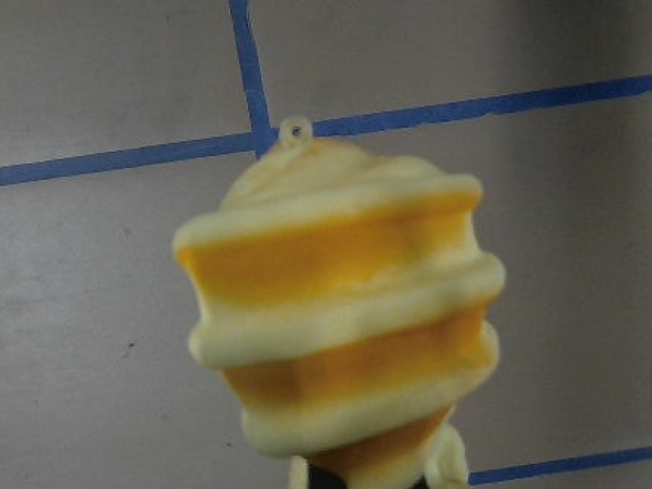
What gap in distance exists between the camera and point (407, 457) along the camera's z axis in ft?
0.420

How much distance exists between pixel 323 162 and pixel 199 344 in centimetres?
3.9

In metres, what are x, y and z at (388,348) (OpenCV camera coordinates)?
(0.011, 0.018, 0.120)

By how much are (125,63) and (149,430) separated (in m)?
0.219

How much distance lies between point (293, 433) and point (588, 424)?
1.237ft

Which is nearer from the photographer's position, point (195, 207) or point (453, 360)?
point (453, 360)

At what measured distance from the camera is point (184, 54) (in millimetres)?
346

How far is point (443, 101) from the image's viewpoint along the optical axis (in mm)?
366

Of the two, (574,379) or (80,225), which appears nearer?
(80,225)

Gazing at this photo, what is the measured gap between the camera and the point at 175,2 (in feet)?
1.106

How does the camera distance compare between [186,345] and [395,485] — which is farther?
[186,345]

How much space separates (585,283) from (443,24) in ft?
0.569

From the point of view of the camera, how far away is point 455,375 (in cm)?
12.3

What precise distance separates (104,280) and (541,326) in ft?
0.840

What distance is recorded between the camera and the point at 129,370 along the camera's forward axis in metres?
0.406

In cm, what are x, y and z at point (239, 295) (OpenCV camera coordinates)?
(-1.5, 0.9, 11.8)

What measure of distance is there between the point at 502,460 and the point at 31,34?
0.372 metres

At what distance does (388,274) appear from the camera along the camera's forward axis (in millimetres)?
120

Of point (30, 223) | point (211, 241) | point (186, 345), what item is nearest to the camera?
point (211, 241)

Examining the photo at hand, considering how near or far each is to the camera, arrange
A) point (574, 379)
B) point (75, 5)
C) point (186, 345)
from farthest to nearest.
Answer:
point (574, 379) → point (186, 345) → point (75, 5)

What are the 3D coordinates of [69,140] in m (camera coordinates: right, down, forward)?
(-0.134, -0.054, 0.356)

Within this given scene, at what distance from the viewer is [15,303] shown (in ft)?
1.262

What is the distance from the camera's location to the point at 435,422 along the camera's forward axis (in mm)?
129
